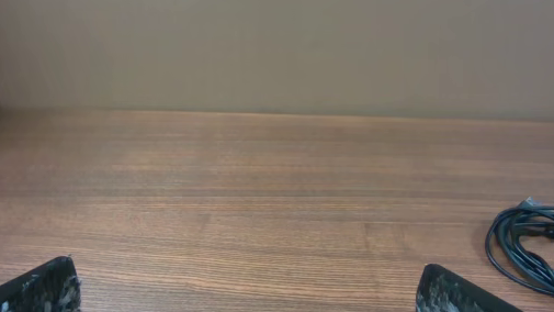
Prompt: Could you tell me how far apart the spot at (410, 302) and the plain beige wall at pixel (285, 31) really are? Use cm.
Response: 42.8 cm

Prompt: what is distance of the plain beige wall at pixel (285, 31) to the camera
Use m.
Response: 0.566 m

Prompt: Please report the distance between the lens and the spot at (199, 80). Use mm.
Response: 610 mm

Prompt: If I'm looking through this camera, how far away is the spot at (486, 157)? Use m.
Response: 0.503 m

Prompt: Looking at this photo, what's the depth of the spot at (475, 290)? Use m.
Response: 0.079 m

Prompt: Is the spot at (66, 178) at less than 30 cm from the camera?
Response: No

